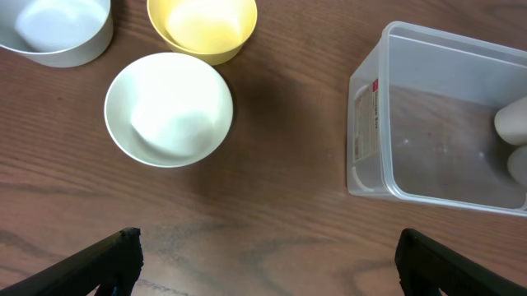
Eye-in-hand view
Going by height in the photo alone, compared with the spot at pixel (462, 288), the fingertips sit higher.
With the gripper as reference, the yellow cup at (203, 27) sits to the left.
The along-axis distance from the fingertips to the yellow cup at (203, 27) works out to 30cm.
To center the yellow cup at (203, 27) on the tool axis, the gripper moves 8cm left and 6cm up.
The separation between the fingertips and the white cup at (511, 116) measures 43cm.
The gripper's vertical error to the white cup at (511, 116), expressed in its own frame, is 4cm down.
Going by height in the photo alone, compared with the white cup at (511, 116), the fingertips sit lower.
